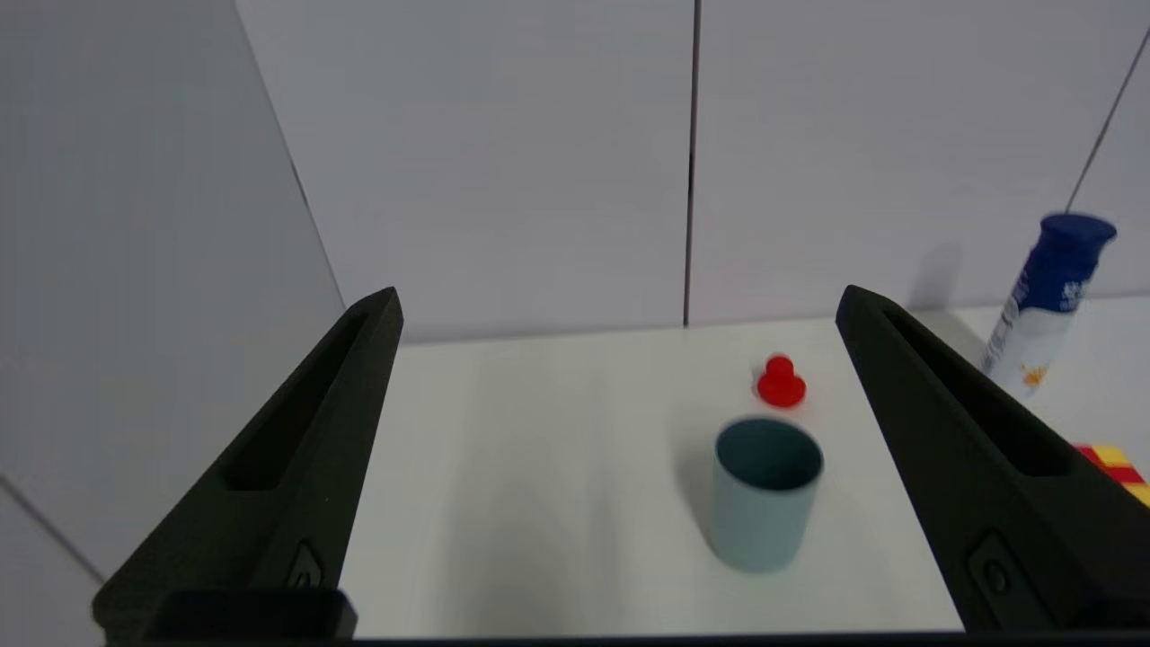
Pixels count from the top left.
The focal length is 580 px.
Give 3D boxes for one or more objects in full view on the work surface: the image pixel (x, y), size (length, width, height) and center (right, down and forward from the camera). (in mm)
1. light blue cup: [766, 473]; [71, 70, 104]; [134, 128, 415] mm

